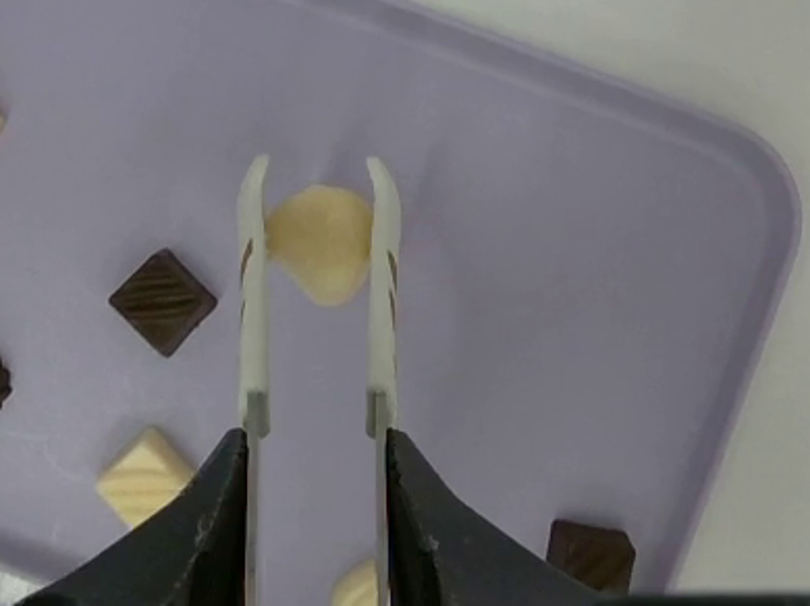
the chocolate width (millimetres): 26
the chocolate depth estimate (millimetres): 263
the lavender tray depth (millimetres): 278
